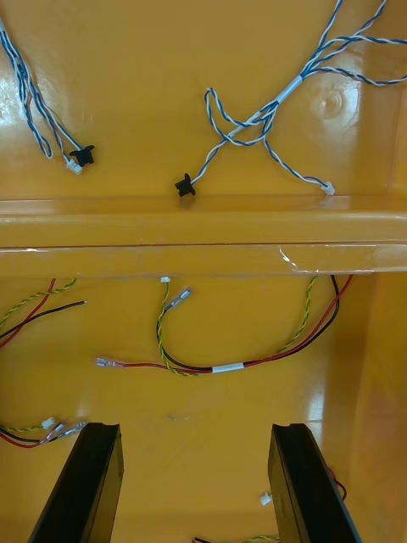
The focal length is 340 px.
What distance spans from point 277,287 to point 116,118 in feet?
0.496

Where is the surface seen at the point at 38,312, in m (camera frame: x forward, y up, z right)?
(0.233, -0.029, -0.110)

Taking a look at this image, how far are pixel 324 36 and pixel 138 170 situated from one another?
0.134m

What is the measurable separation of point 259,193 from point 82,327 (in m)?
0.152

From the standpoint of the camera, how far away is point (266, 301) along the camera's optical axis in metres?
0.236

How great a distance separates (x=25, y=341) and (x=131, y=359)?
3.04 inches

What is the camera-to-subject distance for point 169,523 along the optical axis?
0.940 ft

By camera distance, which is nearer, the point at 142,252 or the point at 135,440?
the point at 142,252

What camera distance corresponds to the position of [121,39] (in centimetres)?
19.1

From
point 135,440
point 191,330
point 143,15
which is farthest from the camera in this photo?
point 135,440

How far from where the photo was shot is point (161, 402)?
0.254 meters

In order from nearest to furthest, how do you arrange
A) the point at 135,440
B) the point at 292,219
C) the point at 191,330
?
1. the point at 292,219
2. the point at 191,330
3. the point at 135,440

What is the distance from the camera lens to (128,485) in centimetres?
27.5

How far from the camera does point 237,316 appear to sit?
23.8 centimetres

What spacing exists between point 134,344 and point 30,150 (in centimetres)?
14.4

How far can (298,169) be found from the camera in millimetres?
213

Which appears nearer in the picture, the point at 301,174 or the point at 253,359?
the point at 301,174

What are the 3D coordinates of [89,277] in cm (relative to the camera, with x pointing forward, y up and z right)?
(16.3, -0.3, -5.2)

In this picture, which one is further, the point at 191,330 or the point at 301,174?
the point at 191,330

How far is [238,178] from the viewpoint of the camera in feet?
0.701

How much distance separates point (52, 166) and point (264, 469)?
0.281 m

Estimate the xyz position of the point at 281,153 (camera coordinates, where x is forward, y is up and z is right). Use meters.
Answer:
(0.210, 0.074, 0.054)

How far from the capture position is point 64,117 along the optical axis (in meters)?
0.201
